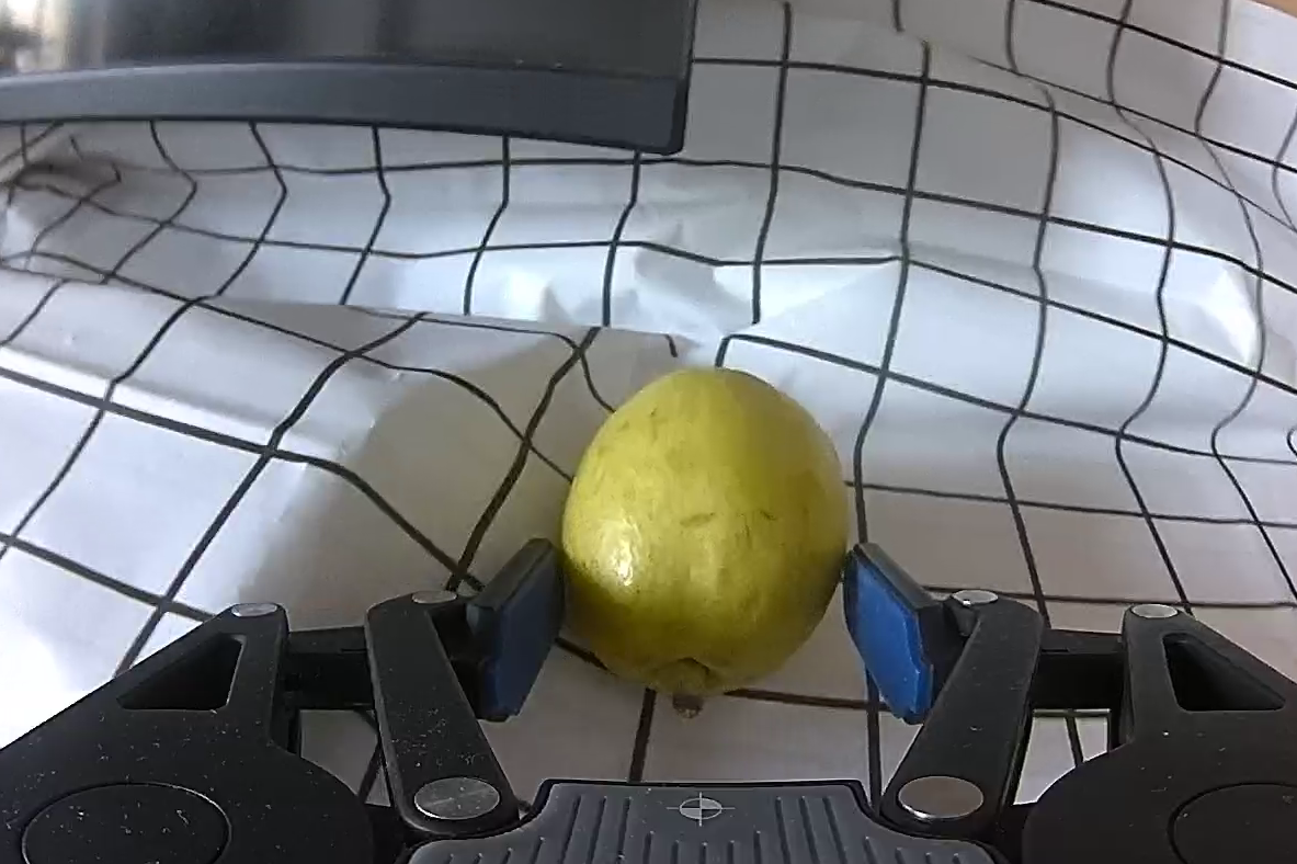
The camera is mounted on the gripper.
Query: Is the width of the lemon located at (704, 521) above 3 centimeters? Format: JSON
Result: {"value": true}
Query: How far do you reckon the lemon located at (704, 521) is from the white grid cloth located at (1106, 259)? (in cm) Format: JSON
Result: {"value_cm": 19.3}
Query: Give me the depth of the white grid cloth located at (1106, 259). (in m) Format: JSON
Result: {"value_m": 0.251}
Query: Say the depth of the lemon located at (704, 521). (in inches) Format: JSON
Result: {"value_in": 5.1}
